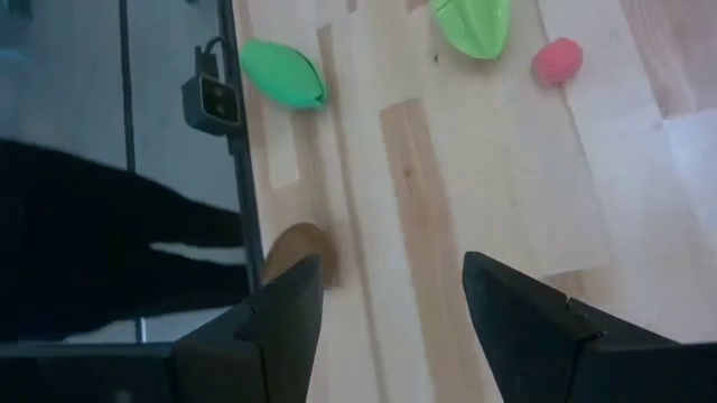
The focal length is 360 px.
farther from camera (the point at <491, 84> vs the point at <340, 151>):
the point at <340, 151>
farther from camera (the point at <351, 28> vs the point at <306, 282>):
the point at <351, 28>
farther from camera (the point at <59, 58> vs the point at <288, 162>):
the point at <59, 58>
